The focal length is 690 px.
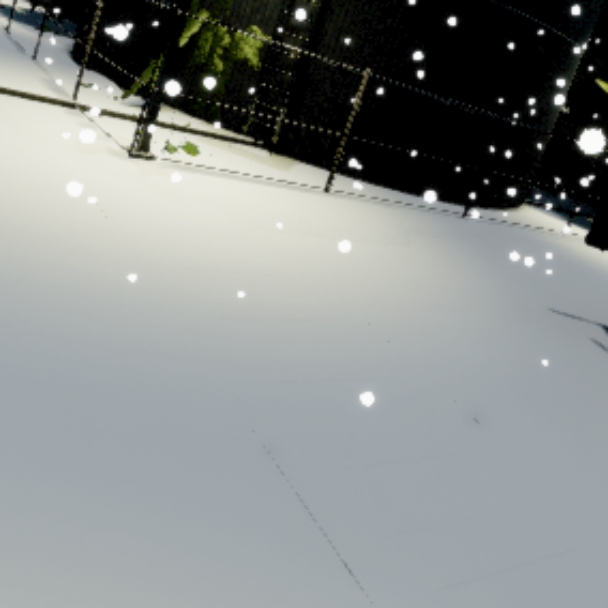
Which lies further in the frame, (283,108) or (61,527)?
(283,108)

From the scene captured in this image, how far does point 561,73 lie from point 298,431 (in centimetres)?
1902

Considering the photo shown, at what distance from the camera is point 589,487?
7.89m

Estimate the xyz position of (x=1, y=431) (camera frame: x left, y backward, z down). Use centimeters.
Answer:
(231, -577, 90)

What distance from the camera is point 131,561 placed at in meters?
5.06

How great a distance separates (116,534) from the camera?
17.2 ft

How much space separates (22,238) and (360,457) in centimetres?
516

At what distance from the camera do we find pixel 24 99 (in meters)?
15.4

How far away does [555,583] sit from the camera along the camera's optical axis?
625 cm

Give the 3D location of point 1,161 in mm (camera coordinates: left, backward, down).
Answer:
(4972, -11452, -2438)

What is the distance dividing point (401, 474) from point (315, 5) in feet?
47.0

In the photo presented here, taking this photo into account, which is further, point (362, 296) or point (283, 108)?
point (283, 108)

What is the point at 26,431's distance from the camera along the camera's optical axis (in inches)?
231

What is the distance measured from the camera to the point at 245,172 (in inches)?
622

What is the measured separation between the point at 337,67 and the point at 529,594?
1497 centimetres

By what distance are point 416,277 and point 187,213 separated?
4396 millimetres

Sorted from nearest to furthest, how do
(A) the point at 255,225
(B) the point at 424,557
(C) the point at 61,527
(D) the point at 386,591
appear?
(C) the point at 61,527
(D) the point at 386,591
(B) the point at 424,557
(A) the point at 255,225

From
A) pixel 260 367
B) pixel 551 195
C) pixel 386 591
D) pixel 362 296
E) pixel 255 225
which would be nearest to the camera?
pixel 386 591

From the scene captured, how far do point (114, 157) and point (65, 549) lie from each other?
9830 millimetres

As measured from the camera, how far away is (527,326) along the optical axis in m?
12.4

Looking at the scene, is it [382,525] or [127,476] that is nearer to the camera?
[127,476]

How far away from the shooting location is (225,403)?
7.11m

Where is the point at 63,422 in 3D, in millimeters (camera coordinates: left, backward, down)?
(1957, -6117, 896)
